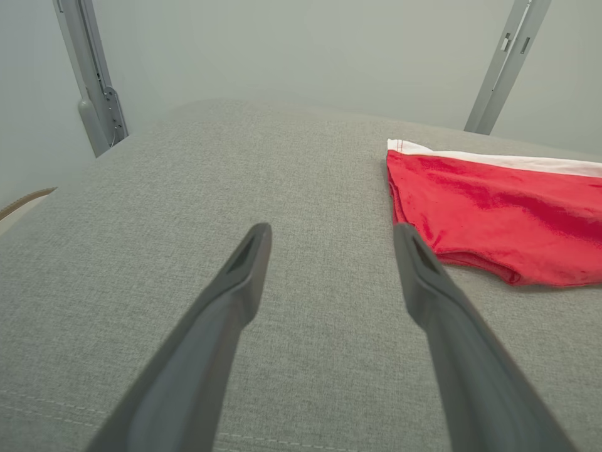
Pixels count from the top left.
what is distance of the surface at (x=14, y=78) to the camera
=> 54.7 centimetres
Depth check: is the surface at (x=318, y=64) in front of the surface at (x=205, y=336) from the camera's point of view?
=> no
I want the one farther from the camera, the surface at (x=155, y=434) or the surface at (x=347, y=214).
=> the surface at (x=347, y=214)
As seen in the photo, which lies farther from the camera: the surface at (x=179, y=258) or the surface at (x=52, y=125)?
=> the surface at (x=52, y=125)
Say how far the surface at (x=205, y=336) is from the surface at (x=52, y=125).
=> 80.6 centimetres
